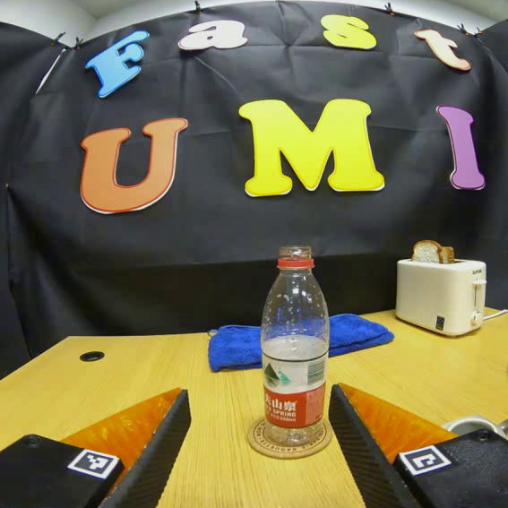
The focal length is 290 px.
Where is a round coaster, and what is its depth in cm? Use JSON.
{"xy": [275, 451], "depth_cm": 22.4}
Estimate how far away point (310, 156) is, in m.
0.60
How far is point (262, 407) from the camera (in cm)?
31.7
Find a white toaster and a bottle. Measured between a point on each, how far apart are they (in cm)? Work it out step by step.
White toaster: pixel (442, 289), depth ~ 47.0 cm
Bottle: pixel (295, 316), depth ~ 21.9 cm
Difference in the image plane ~ 31.7 cm
Depth difference = 47.0 - 21.9 = 25.1 cm
Total distance = sqrt(difference in the image plane**2 + depth difference**2) = sqrt(31.7**2 + 25.1**2) = 40.4 cm
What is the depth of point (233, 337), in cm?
53.0
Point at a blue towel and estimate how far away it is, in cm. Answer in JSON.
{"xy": [355, 332], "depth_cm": 50.6}
